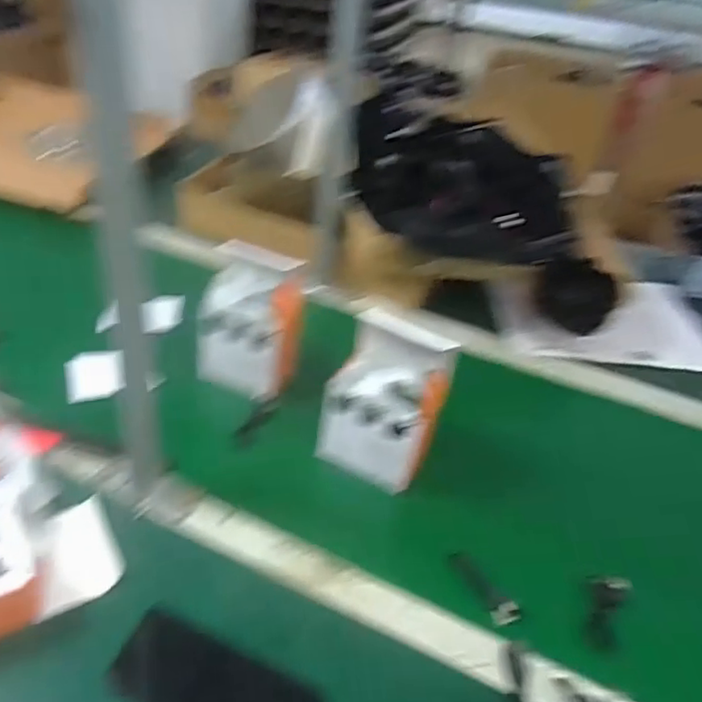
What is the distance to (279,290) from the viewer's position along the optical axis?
27.70 inches

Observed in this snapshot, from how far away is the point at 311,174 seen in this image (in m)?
0.863

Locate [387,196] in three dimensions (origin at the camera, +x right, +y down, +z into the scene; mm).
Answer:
(45, -213, 875)

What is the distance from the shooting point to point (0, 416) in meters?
0.617

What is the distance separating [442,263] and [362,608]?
46.5cm

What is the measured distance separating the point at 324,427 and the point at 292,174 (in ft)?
1.267

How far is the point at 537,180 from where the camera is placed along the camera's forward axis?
3.245 feet

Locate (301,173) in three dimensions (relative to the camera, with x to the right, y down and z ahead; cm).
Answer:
(-7.2, -24.4, 86.0)

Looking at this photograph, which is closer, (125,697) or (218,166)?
(125,697)

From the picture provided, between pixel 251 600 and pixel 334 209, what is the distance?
20.69 inches

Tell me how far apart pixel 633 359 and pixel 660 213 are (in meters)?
1.202

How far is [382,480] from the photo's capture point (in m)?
0.667

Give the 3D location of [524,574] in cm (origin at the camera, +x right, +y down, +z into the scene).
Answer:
(20.4, 27.0, 81.5)

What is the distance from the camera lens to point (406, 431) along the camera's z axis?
64.1cm

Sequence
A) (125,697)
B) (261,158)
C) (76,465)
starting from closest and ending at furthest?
(125,697) → (76,465) → (261,158)

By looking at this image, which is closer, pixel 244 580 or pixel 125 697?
pixel 125 697

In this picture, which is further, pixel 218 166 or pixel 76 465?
pixel 218 166

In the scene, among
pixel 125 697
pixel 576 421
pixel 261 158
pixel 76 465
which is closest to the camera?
pixel 125 697

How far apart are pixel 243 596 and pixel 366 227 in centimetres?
51.8

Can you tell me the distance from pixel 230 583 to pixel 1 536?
196mm

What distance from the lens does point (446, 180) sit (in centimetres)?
89.5

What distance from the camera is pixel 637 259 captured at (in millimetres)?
1166

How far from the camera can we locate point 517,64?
247.2 centimetres
